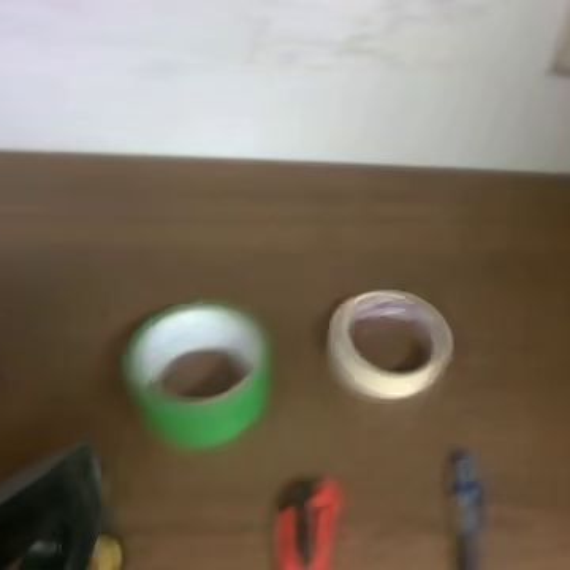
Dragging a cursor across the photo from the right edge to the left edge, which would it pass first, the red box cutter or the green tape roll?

the red box cutter

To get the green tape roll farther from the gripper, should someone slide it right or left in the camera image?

left

